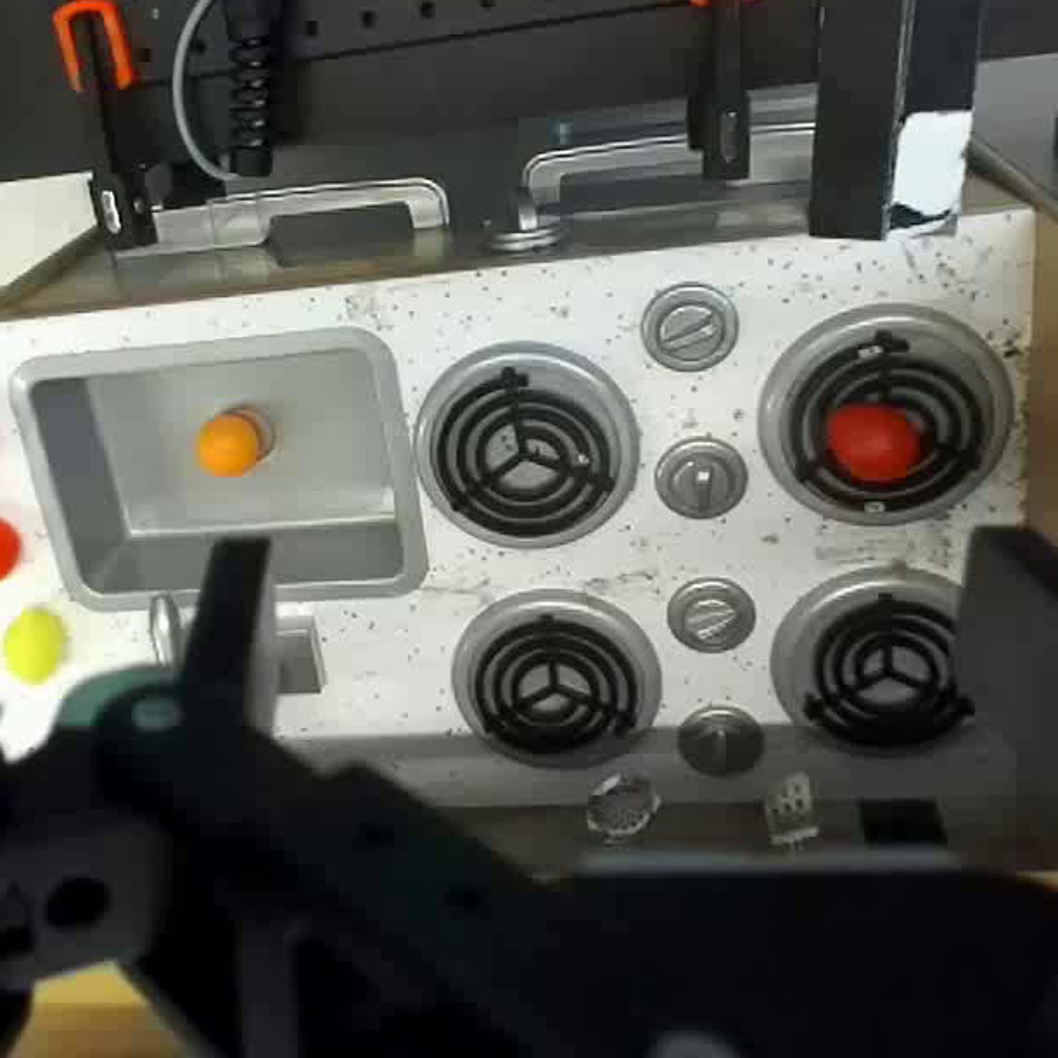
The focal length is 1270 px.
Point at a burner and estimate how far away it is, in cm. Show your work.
Position in the image: (887, 363)
Endpoints: (885, 308), (885, 522)
Apparent size = 522 - 308 = 214 px
True size ≈ 12.6 cm
Distance = focal length * true size / apparent size = 1270 * 12.6 / 214 = 74.8 cm
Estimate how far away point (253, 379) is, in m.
0.874
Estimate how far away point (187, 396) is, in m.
0.888
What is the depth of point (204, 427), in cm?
89.4
